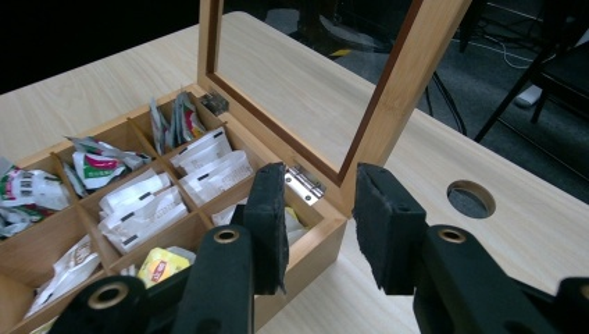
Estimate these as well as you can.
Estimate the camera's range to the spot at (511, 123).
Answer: 1323 mm
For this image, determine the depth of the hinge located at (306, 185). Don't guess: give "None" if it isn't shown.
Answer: 246 mm
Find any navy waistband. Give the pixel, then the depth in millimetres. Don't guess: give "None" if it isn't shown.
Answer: None
